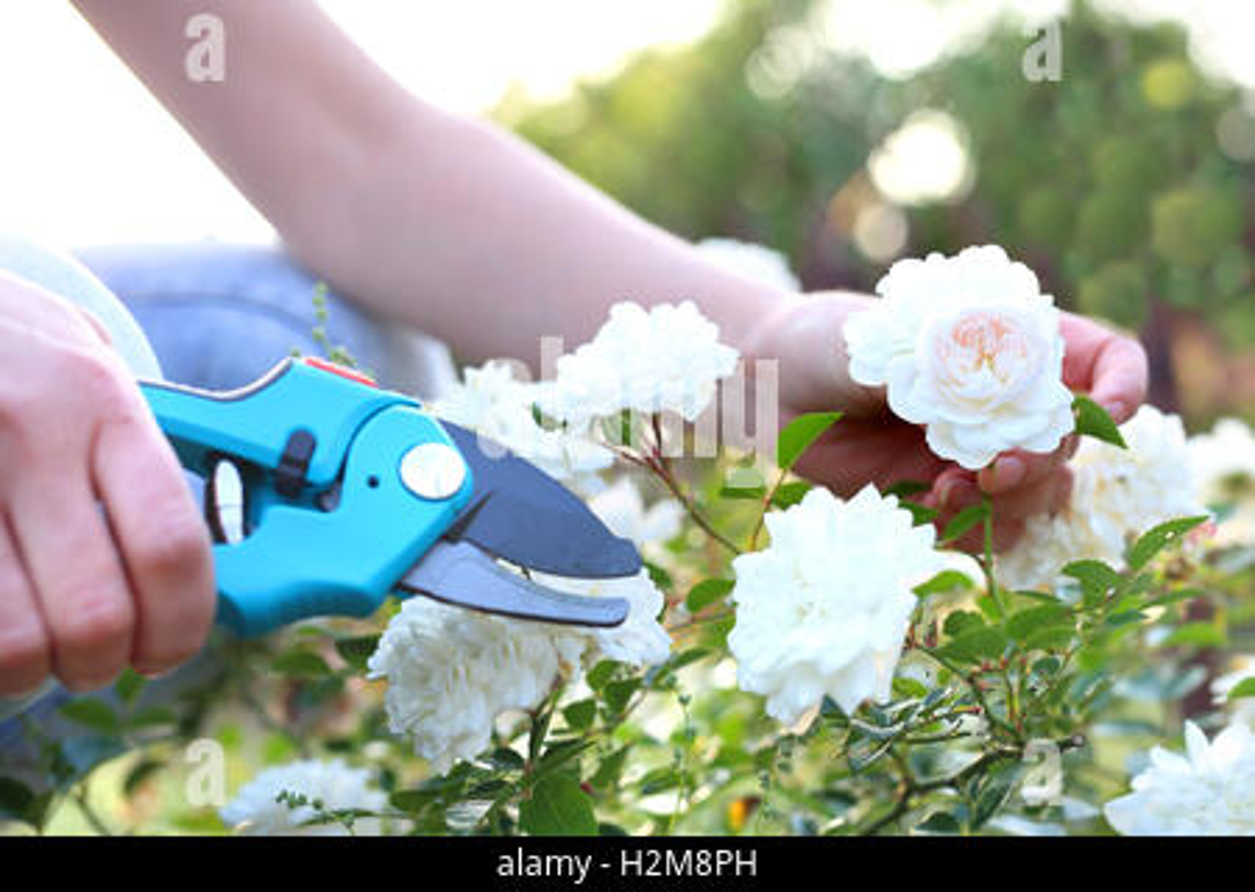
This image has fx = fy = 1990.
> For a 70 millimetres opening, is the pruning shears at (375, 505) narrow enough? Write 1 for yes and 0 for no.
1
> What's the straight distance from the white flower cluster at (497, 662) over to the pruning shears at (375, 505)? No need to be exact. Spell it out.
sixty-four millimetres
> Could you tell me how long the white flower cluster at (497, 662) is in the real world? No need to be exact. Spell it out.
seventy-eight millimetres
